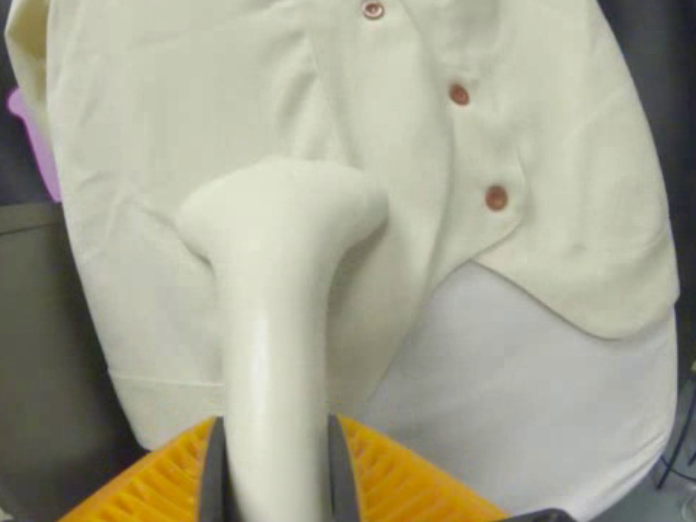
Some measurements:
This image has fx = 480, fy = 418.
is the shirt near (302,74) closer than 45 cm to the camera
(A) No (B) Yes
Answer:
B
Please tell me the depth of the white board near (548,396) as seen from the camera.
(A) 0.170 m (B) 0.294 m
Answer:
B
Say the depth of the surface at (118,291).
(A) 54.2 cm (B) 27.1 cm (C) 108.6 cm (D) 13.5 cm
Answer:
B
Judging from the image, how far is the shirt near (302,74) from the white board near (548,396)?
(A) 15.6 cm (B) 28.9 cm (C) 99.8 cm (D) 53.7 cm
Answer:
B
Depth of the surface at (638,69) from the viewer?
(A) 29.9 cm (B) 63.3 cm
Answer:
B
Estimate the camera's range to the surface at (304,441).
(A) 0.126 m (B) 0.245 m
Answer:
A
